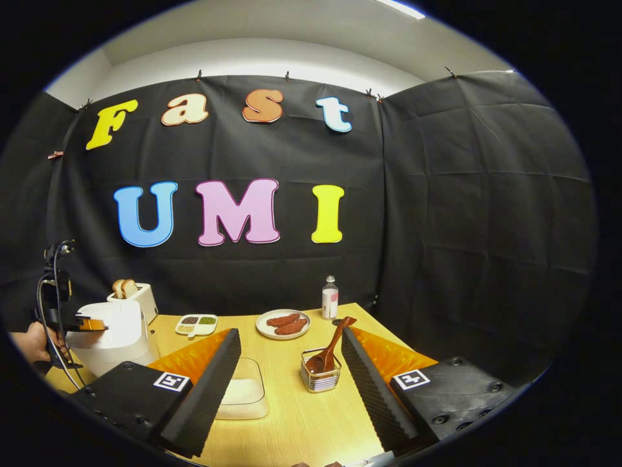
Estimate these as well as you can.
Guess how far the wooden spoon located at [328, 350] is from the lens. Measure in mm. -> 392mm
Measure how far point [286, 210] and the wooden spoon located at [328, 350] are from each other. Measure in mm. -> 678mm
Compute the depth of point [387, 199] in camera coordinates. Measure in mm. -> 1115mm
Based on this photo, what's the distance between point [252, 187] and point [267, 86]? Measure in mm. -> 702mm
